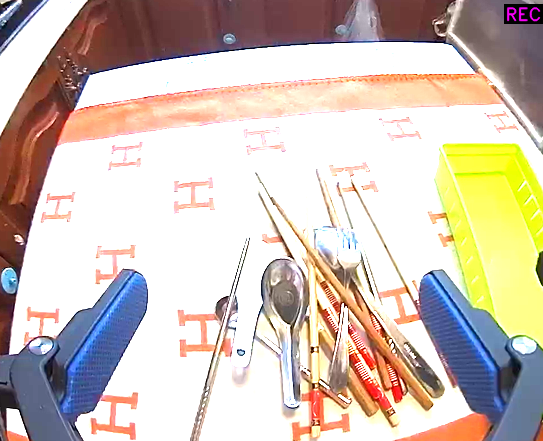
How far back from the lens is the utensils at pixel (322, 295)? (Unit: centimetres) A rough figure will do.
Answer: 30 centimetres
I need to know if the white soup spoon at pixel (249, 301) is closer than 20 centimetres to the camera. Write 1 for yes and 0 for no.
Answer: 0
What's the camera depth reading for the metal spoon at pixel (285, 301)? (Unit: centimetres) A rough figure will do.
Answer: 30 centimetres
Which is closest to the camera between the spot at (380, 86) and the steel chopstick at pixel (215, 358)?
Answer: the steel chopstick at pixel (215, 358)
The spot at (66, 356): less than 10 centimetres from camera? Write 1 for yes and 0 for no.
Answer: 1
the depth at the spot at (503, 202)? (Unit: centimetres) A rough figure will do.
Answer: 34 centimetres
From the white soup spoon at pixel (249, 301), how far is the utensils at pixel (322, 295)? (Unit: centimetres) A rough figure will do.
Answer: 6 centimetres
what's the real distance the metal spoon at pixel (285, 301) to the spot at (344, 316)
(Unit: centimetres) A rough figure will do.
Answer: 5 centimetres
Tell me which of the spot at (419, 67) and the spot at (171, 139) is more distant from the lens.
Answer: the spot at (419, 67)
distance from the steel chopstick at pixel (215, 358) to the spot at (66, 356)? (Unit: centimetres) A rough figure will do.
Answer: 22 centimetres
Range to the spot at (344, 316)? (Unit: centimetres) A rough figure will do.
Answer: 28 centimetres
